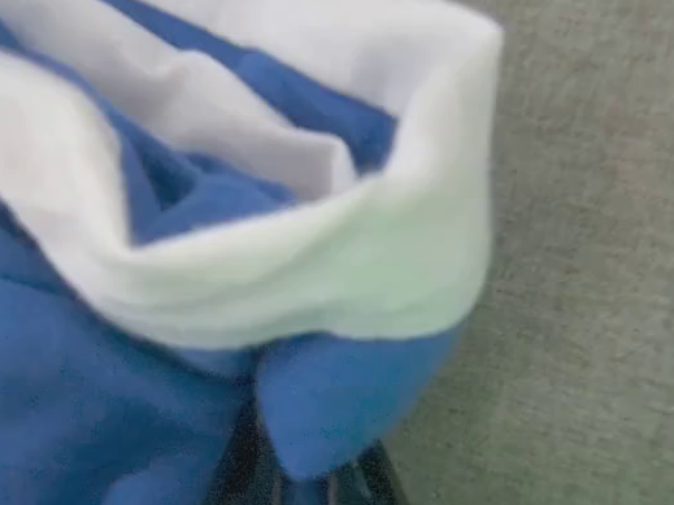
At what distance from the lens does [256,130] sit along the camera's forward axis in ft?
0.324

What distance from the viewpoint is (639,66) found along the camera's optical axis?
10.5 cm

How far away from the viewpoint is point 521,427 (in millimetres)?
103

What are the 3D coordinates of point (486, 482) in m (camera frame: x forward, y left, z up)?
(0.104, -0.025, -0.038)

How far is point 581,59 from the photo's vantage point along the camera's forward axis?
4.24 inches

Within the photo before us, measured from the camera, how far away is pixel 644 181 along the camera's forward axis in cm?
10.3

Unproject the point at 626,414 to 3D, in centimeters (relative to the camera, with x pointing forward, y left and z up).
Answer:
(9.9, -4.5, -2.5)

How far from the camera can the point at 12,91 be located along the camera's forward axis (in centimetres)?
7.6

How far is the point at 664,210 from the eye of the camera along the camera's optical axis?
102mm

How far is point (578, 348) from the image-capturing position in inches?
4.01

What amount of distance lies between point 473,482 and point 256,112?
69mm

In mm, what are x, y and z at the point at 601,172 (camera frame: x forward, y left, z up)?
(104, -41, 12)

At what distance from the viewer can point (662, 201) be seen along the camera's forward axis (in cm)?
10.2

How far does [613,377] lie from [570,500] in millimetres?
21

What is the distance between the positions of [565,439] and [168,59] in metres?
0.088

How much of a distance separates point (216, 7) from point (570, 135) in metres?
0.061

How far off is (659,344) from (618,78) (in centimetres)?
4.2
